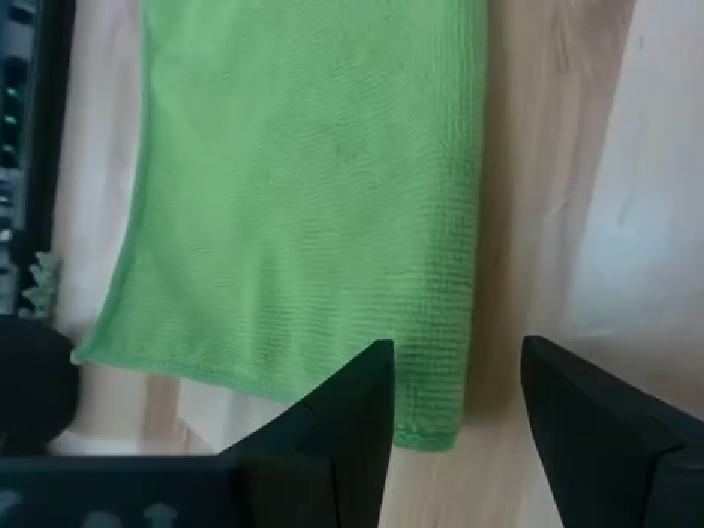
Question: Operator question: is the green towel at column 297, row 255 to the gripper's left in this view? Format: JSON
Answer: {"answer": true}

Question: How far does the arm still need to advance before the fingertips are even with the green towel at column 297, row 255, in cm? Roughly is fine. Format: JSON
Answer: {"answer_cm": 7}

